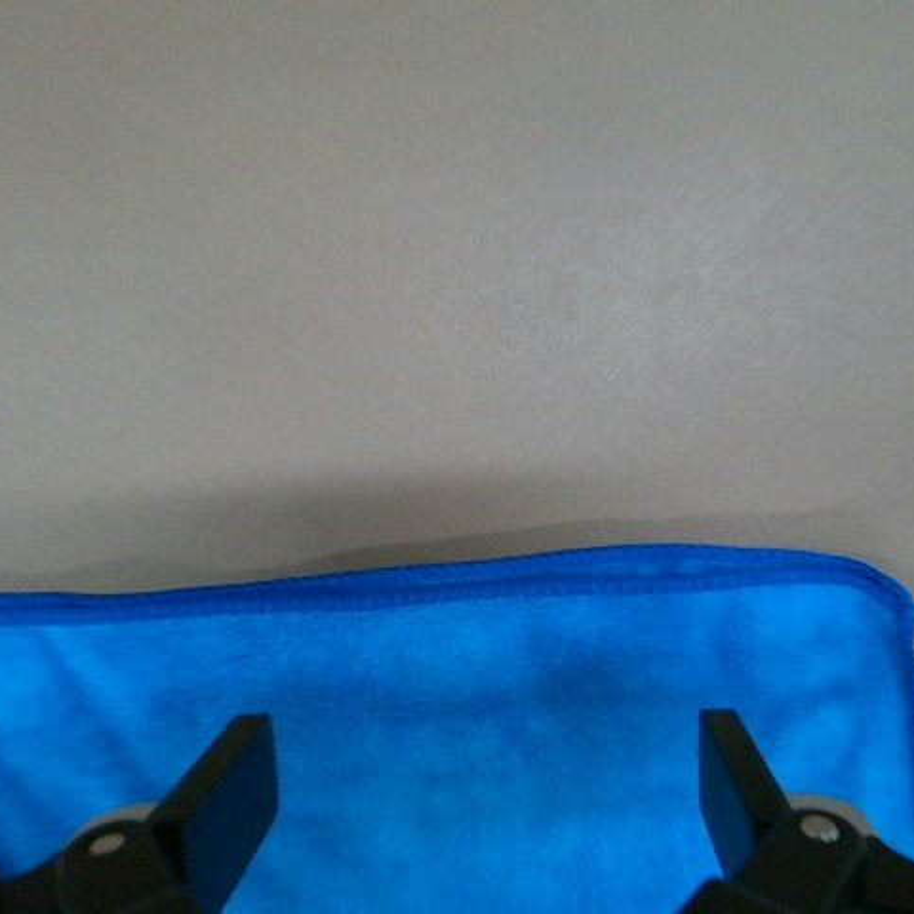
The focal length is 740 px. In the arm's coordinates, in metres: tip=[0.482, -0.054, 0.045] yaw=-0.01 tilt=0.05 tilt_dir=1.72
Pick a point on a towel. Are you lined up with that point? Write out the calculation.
Towel: at (486, 718)
Spot straight below the gripper: (497, 662)
Offset right in the image ≈ -0.003 m
Offset up in the image ≈ -0.017 m
Image right, in the arm's axes = (cos(yaw), sin(yaw)) = (cos(-0.01), sin(-0.01)) = (1.000, -0.010)
Image up, in the arm's axes = (-sin(yaw), cos(yaw)) = (0.010, 1.000)
Move = offset right · image right + offset up · image up = -0.003 · (1.000, -0.010) + (-0.017) · (0.010, 1.000) = (-0.003, -0.017) m
Target = tip + move = (0.482, -0.054) + (-0.003, -0.017) = (0.479, -0.071) m
Distance to move = √((-0.003)² + (-0.017)²) = 0.017 m
Lined up (within 0.02 m)? 0.017 < 0.02, so yes
